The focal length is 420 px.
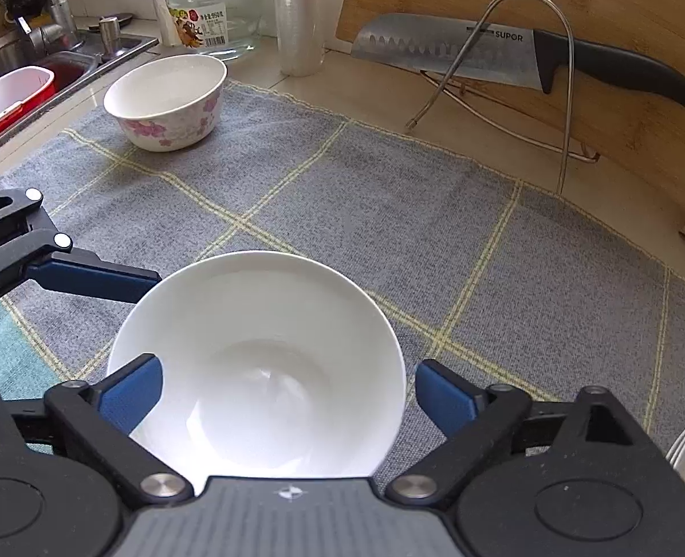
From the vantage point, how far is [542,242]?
286 millimetres

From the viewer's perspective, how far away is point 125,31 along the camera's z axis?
0.546m

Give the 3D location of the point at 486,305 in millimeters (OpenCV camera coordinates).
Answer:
(90, 17, 254)

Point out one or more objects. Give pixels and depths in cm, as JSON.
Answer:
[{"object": "white bowl", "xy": [256, 369], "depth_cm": 16.4}]

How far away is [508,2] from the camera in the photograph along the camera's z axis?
0.848 ft

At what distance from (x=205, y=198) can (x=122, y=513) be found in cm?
27.9

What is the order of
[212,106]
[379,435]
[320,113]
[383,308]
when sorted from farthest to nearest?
1. [320,113]
2. [212,106]
3. [383,308]
4. [379,435]

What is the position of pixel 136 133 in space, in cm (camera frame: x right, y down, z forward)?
(-16.4, -11.7, 30.0)

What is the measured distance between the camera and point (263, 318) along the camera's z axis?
16.9 cm

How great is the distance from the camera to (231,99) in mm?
383

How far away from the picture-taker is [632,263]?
0.277m

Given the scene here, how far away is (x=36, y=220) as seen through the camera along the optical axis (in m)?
0.140

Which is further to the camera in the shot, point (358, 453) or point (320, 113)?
point (320, 113)

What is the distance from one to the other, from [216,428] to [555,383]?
187mm

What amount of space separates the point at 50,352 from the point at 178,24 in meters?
0.389

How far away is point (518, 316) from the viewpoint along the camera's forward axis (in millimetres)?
249

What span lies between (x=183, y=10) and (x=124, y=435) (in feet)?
1.543

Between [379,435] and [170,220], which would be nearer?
[379,435]
